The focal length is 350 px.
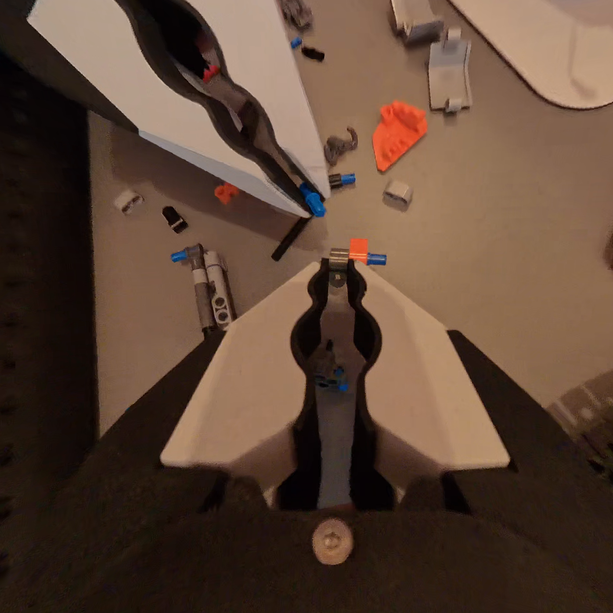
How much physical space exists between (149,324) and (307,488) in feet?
0.392

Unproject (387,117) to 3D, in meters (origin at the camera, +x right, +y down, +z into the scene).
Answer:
(0.049, -0.111, 0.200)

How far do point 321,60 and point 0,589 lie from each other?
31.9 cm

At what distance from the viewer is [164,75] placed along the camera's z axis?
11.5 cm

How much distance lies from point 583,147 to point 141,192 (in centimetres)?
26.2

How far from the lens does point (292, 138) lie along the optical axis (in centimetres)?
12.0

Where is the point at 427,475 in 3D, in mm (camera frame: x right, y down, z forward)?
(22, 30, 63)

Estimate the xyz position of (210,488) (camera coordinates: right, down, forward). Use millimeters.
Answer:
(-16, 30, 62)

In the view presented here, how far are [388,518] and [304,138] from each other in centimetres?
11.4

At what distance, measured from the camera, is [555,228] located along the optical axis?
0.174 metres

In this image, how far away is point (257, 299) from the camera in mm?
195

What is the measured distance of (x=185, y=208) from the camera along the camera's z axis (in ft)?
0.722

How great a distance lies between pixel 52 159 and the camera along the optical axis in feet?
0.745

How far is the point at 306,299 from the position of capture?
0.107 metres

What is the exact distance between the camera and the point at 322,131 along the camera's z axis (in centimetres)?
21.8

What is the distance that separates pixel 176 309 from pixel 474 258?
0.534 feet

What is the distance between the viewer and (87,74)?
11.8cm

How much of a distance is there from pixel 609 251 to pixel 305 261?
0.156 meters
